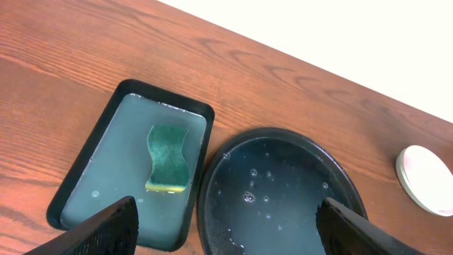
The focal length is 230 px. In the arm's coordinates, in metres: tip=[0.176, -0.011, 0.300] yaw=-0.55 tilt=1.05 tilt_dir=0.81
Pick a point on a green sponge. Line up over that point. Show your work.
Green sponge: pixel (168, 157)
Going straight down, the gripper lands at: (157, 254)
Offset right in the image ≈ -0.008 m, ignoring height (the point only appears right of the landing spot because of the viewpoint)
Offset up in the image ≈ 0.145 m
Image right, in the arm's axes = (cos(yaw), sin(yaw)) = (cos(-0.55), sin(-0.55)) = (0.853, -0.523)
Image up, in the arm's axes = (-sin(yaw), cos(yaw)) = (0.523, 0.853)
Move = offset right × image right + offset up × image up = -0.008 × (0.853, -0.523) + 0.145 × (0.523, 0.853) = (0.069, 0.128) m
Target = tip + move = (0.176, -0.011) + (0.069, 0.128) = (0.245, 0.117) m
Length of the move = √(0.069² + 0.128²) = 0.145 m
Lined up before moving (within 0.02 m)? 0.145 ≥ 0.02, so no
